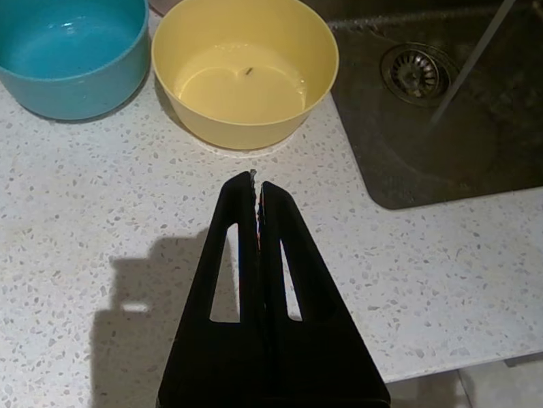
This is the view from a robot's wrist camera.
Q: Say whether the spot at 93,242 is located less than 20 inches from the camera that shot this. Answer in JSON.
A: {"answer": true}
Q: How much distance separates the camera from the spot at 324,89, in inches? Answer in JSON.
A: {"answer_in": 11.8}
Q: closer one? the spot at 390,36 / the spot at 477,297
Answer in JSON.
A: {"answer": "spot at 477,297"}
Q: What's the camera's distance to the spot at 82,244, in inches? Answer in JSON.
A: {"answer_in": 10.5}
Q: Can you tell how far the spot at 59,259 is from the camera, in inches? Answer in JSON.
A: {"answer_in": 10.3}
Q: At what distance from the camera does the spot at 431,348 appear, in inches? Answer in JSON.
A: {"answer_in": 10.6}
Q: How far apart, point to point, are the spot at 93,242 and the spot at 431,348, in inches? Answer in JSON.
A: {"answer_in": 8.4}
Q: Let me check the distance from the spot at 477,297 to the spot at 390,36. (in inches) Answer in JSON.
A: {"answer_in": 8.6}
